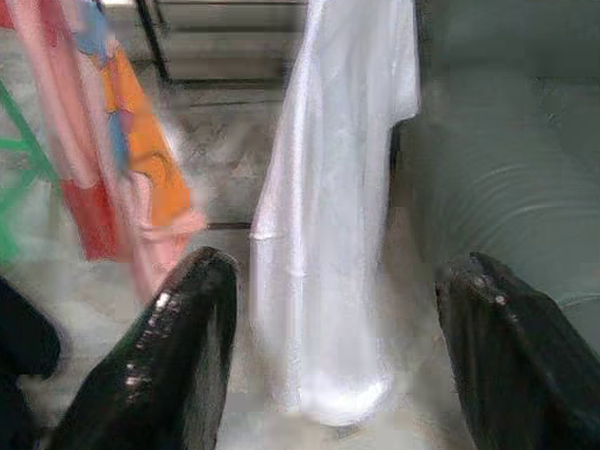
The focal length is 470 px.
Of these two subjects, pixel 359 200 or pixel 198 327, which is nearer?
pixel 198 327

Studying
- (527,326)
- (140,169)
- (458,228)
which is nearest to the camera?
(527,326)

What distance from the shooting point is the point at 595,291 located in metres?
0.513

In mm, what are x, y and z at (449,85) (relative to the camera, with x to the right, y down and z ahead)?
(267, -249, 840)

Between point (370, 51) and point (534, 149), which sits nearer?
point (370, 51)

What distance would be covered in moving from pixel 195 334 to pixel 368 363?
2.215ft

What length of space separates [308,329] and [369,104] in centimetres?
27.6

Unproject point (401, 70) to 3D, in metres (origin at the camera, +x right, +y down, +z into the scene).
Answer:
(0.164, -0.248, 0.758)

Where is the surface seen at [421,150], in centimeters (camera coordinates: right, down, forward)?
(21.8, -13.3, 84.0)

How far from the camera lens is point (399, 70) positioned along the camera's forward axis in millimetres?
749

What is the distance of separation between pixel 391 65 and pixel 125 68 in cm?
38.1

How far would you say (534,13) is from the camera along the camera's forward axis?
875 millimetres

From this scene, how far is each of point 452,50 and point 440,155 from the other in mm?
236

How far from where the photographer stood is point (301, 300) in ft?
1.707

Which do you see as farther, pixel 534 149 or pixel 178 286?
pixel 534 149

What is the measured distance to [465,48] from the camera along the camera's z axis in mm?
884

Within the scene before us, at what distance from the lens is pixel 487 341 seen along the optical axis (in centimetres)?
7.7

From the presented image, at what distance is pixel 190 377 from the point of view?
0.212 ft

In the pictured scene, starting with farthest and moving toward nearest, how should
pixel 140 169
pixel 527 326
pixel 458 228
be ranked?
pixel 458 228
pixel 140 169
pixel 527 326

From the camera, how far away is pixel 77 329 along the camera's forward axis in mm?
983

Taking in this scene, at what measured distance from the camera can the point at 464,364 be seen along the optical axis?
8.7 cm

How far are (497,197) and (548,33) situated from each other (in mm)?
422

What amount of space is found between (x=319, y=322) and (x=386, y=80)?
13.41 inches
